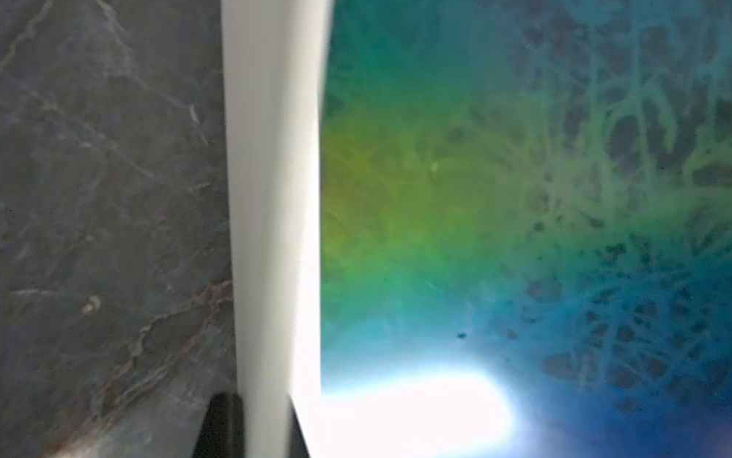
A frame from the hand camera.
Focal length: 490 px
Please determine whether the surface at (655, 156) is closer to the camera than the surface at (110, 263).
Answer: No
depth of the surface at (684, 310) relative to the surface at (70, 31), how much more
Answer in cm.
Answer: Approximately 6.8 cm
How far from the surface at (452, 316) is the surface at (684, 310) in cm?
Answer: Approximately 6.4 cm
